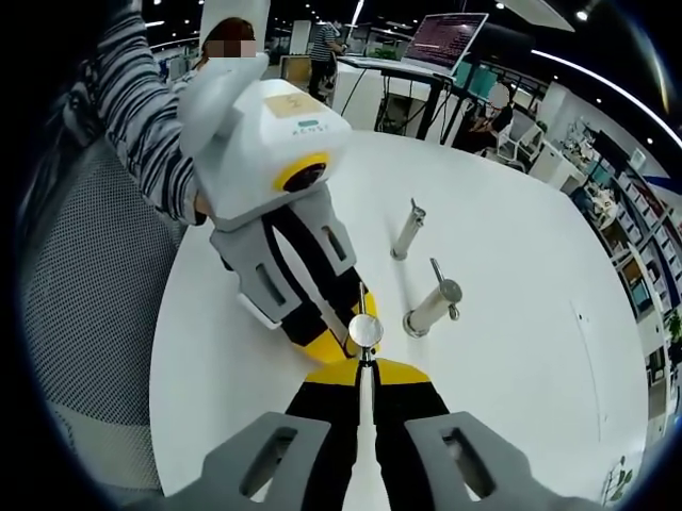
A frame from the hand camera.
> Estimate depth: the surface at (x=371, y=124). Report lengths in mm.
1653 mm
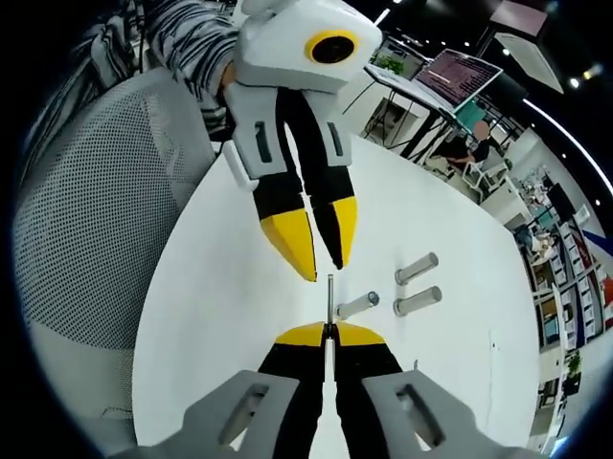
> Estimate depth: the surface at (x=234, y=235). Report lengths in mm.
215 mm
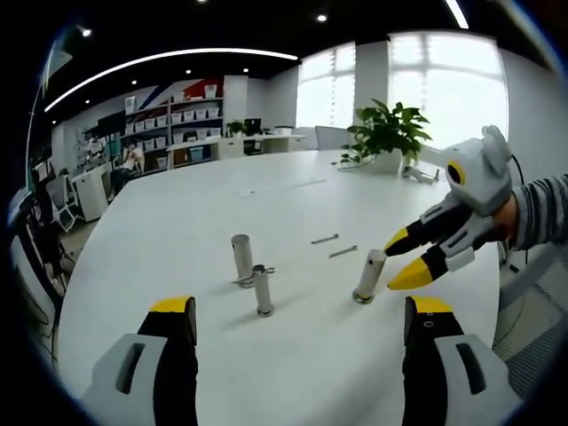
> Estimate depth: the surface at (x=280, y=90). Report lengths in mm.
4291 mm
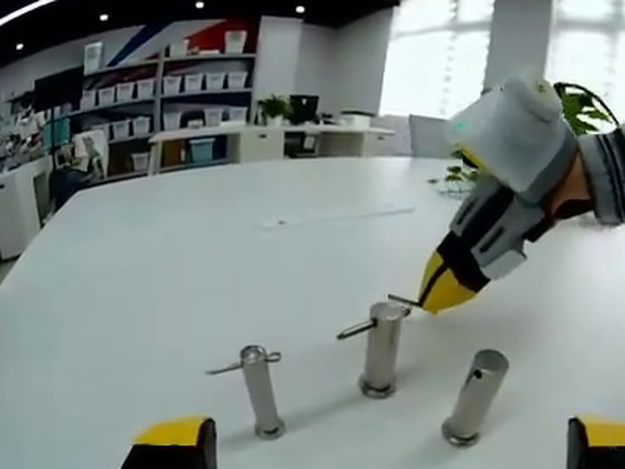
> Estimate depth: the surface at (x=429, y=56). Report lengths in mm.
3342 mm
